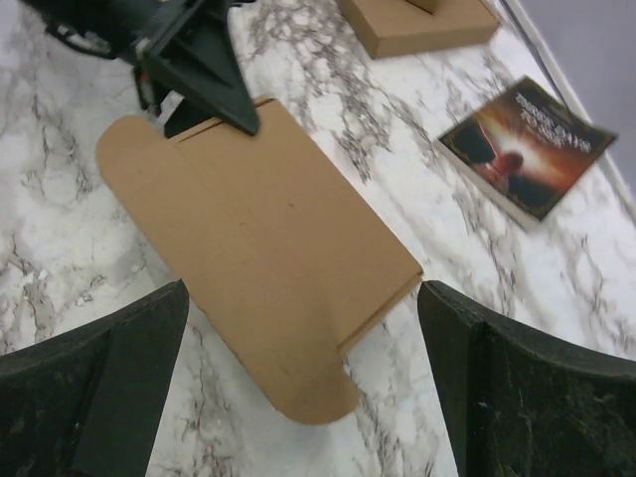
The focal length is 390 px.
Quick one: lateral offset from the jaws to the book at column 522, row 148 (inches)? Leave out the unit. Count right as positive. -> 10
how far from the plain brown cardboard box at column 392, row 27 are the gripper tips right now
Answer in inches. Leave out the unit. -> 18
tcp to the book at column 522, row 148 along the approach axis, how far
Answer in inches. Leave out the unit. -> 12
